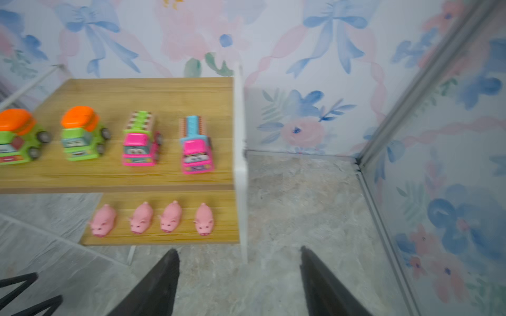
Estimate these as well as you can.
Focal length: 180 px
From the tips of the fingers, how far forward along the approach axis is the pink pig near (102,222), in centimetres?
16.6
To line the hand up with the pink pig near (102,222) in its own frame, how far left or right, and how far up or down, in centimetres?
left by 23.1, down by 14.3
